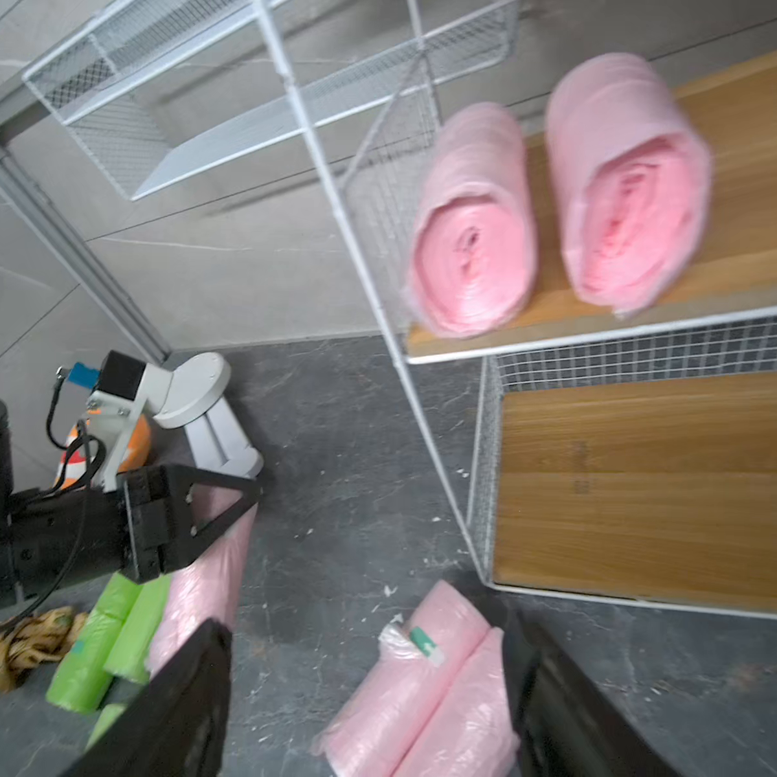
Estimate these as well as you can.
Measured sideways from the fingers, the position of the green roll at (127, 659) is 22.4 centimetres left.
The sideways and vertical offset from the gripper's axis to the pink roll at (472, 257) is 3.8 centimetres right and 5.4 centimetres up.
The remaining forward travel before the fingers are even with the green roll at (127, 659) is 18.5 centimetres.
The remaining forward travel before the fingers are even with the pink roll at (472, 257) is 11.5 centimetres.
